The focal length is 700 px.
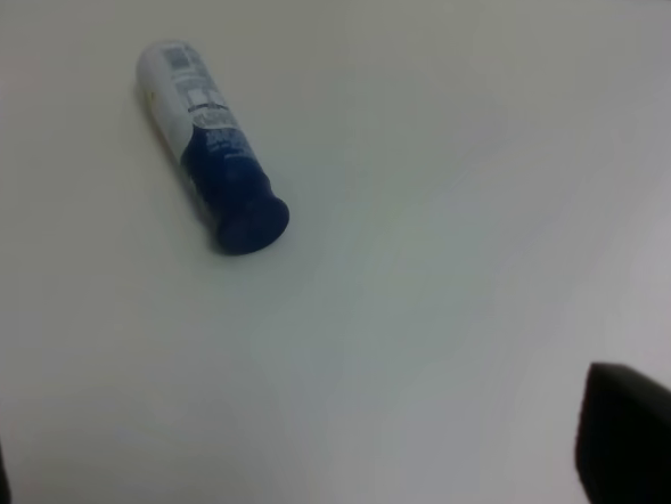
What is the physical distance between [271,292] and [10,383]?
6.29 inches

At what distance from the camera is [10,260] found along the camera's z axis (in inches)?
18.12

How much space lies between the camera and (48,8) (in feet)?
2.013

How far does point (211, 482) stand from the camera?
0.372 m

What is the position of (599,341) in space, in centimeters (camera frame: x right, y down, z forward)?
(15.7, 5.3, 41.5)

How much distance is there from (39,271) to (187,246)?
9.4 cm

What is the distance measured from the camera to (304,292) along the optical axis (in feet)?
1.443

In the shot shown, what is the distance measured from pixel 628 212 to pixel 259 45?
1.031ft

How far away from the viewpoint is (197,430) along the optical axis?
1.278 ft

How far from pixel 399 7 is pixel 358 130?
148 millimetres

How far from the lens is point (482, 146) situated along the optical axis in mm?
508

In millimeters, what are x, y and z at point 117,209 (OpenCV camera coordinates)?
(-149, -29, 483)

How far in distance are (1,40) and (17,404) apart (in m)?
0.336

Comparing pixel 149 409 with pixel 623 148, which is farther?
pixel 623 148

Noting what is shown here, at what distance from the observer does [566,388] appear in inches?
15.69

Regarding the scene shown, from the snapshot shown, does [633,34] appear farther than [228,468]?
Yes

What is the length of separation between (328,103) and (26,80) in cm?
24.0

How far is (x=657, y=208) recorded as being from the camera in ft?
1.547

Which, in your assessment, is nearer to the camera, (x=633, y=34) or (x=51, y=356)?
(x=51, y=356)

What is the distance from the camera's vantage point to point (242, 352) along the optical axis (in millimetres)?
416

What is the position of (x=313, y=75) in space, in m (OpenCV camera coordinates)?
(-0.017, -0.138, 0.556)
